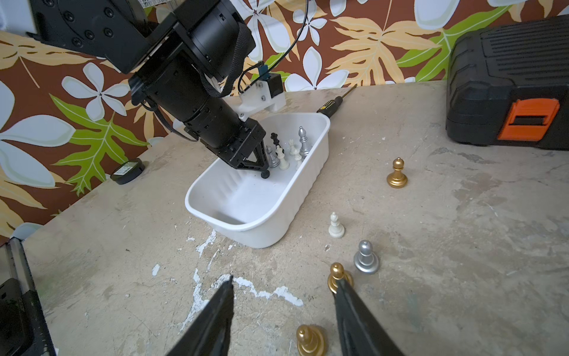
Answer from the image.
Prompt: If fog creeps into the image from the bottom edge, which of the silver pawn located at (366, 260) or the gold pawn located at (396, 178) is swallowed first?
A: the silver pawn
B: the gold pawn
Response: A

Prompt: If this photo were flipped upside down, would the silver pawn located at (366, 260) appear below the gold pawn located at (396, 178)?
A: no
B: yes
Response: A

